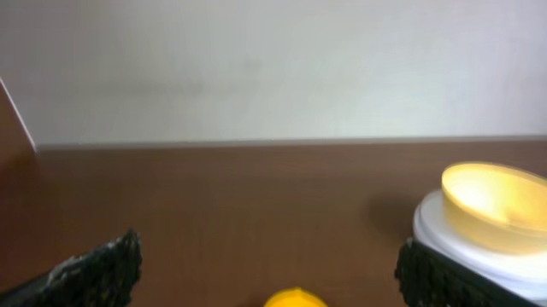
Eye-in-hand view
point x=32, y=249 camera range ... 0.351 meters.
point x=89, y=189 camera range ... 0.473 meters.
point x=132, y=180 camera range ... 0.499 meters.
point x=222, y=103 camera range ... 0.604 meters.
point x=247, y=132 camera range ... 0.635 meters.
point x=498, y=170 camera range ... 0.337 meters.
